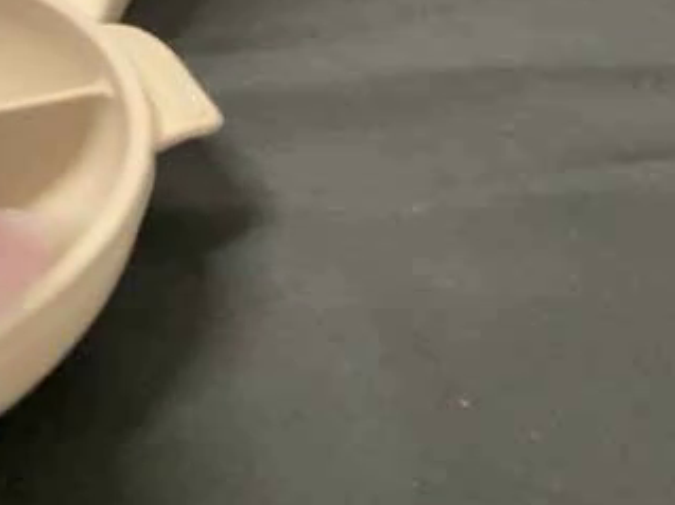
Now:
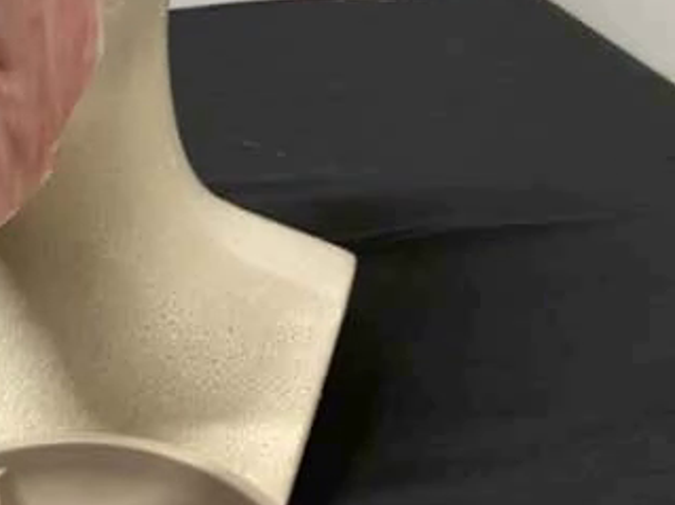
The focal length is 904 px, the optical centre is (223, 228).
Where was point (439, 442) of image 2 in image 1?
[262, 18]
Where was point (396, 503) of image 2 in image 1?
[212, 65]
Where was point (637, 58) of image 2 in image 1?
out of view
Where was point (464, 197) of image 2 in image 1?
out of view
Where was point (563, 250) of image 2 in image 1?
out of view
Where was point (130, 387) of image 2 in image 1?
out of view
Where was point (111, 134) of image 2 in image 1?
out of view
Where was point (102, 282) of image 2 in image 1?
out of view
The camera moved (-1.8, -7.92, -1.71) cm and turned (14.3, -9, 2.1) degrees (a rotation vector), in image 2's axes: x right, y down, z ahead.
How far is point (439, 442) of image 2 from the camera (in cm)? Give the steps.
In image 1: (262, 18)
Lens distortion: small
With the camera's turn undone = (262, 18) rotated by (-14.3, 9, -2.1) degrees = (401, 242)
Parallax in y = 242 - 442 = -200 px
Pixels from centre = 242 - 228 = 14 px
Depth = (focal length * move down - pixels from centre * move ahead) / parallax = (904 * (-7.92) - 14 * (-1.71)) / (-200) = (-7159.68 - (-23.94)) / (-200) = -7135.74 / (-200) = 35.7 cm
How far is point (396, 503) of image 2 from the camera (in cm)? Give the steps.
In image 1: (212, 65)
Lens distortion: small
With the camera's turn undone = (212, 65) rotated by (-14.3, 9, -2.1) degrees = (353, 290)
Parallax in y = 290 - 503 = -213 px
Pixels from centre = 290 - 228 = 62 px
Depth = (focal length * move down - pixels from centre * move ahead) / parallax = (904 * (-7.92) - 62 * (-1.71)) / (-213) = (-7159.68 - (-106.02)) / (-213) = -7053.66 / (-213) = 33.1 cm
